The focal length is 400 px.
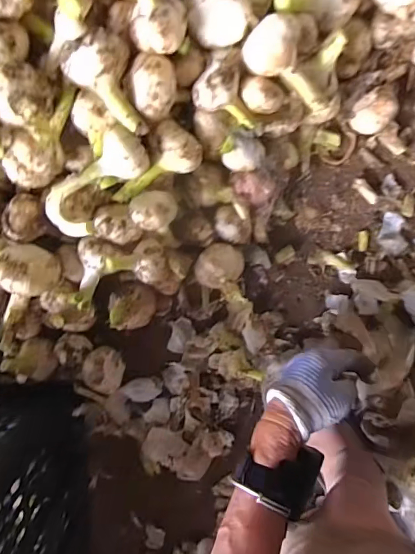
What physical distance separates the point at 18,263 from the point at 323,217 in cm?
36.4

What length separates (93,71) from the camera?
36.5cm

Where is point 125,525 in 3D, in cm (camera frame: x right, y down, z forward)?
(-12.5, 37.8, 62.8)

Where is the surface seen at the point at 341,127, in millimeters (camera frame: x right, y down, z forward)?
(166, -186, 489)

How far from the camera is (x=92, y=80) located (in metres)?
0.37

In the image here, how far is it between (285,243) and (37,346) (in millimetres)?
349

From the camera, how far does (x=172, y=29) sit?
35.4cm

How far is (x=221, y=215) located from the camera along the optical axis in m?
0.49

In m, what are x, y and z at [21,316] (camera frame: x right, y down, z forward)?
(-0.229, 0.049, 0.504)

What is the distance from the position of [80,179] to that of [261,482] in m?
0.34

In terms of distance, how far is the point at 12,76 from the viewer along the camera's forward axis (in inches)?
14.40

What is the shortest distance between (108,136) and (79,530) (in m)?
0.50

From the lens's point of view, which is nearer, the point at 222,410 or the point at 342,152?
the point at 342,152

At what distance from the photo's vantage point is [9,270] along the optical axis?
43.2 centimetres

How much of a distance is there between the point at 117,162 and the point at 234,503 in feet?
1.16

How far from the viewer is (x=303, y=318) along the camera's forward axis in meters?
0.53

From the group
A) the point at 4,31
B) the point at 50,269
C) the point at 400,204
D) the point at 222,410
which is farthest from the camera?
the point at 222,410

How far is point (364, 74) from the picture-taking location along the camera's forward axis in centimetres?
47.0

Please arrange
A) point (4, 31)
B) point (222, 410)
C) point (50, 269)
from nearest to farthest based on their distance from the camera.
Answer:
point (4, 31) < point (50, 269) < point (222, 410)

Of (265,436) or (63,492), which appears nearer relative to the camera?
(265,436)

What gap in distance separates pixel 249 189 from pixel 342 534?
0.34 metres

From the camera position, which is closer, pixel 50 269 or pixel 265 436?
pixel 265 436

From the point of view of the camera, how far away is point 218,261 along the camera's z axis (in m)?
0.48
